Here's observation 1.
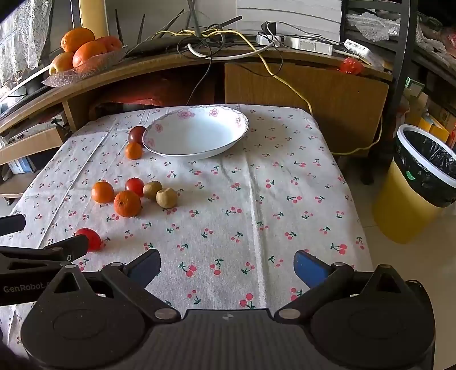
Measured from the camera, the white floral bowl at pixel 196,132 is 14.7 inches away.
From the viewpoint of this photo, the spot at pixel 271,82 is 16.1 inches away.
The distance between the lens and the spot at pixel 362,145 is 19.9 inches.
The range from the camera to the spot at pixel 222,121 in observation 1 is 15.1 inches.
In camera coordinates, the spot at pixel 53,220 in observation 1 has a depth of 9.3 inches.
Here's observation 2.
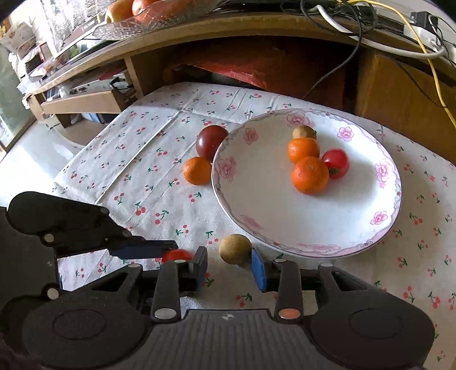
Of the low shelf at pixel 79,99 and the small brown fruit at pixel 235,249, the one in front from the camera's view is the small brown fruit.
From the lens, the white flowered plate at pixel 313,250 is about 5.4 inches away.
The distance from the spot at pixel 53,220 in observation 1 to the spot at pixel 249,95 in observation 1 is 17.9 inches.
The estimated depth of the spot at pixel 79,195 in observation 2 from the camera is 9.3 inches.
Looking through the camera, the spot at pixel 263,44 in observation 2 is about 12.2 inches away.
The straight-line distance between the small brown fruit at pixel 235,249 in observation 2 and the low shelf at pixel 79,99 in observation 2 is 20.8 inches.
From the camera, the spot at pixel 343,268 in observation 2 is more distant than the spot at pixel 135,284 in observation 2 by 2.9 inches.
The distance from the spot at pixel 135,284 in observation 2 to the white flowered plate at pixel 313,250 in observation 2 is 4.6 inches.
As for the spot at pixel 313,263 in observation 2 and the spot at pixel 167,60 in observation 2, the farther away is the spot at pixel 167,60 in observation 2.
